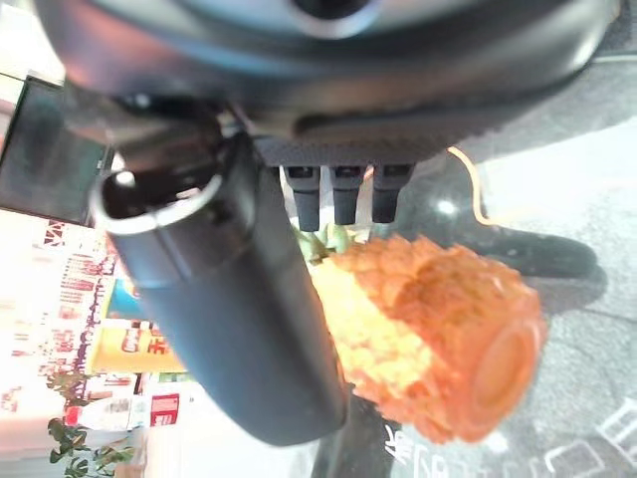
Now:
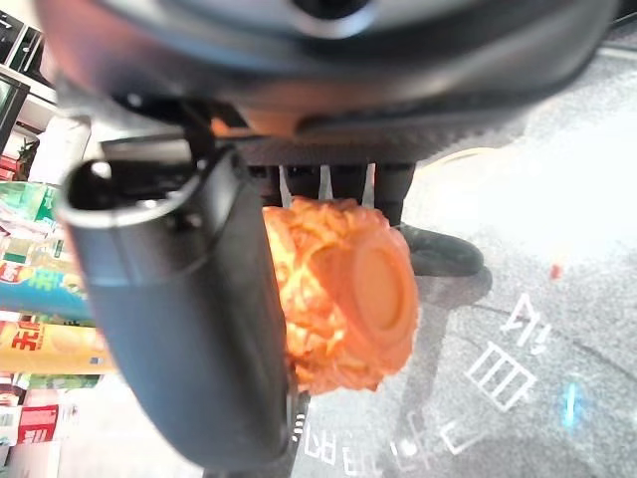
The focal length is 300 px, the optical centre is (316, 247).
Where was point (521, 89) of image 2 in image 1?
on the gripper
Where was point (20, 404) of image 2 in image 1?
[151, 394]
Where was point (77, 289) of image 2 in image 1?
hidden
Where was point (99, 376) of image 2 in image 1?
hidden
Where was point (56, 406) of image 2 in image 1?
[177, 395]
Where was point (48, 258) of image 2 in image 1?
hidden
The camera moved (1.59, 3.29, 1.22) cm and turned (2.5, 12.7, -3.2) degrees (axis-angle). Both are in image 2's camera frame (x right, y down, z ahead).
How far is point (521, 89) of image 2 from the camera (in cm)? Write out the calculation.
In image 1: it moves with the camera, so can't triangulate
Depth by eye ≈ 5.0 cm
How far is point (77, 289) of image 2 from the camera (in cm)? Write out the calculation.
In image 1: hidden, so can't triangulate
Depth by eye ≈ 40.3 cm
